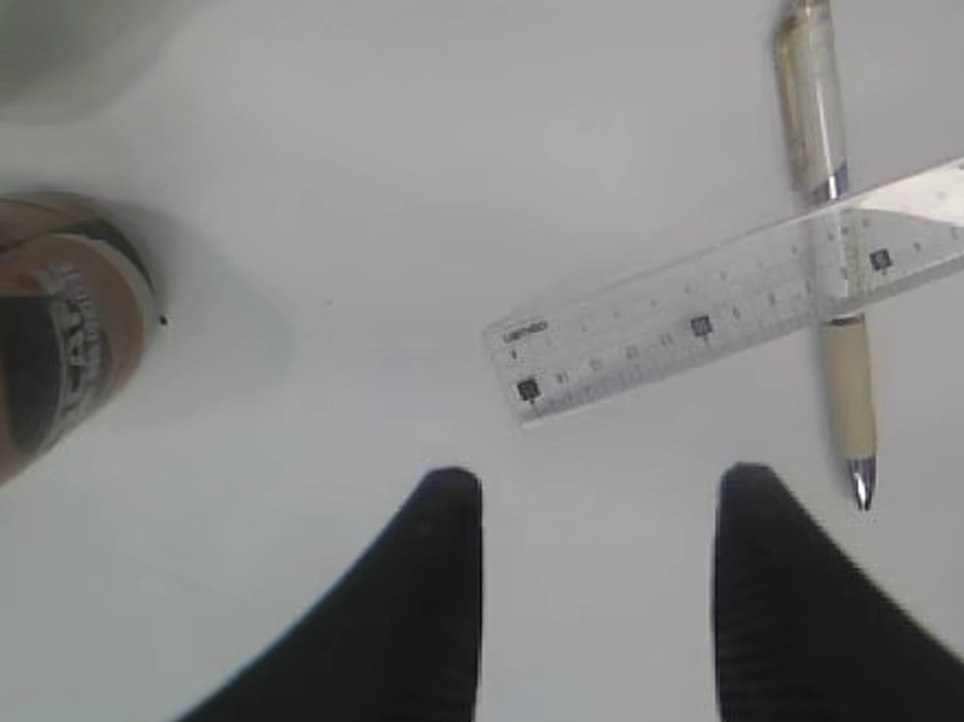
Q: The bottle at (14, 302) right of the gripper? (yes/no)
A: No.
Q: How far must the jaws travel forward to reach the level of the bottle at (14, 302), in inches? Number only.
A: 3.3
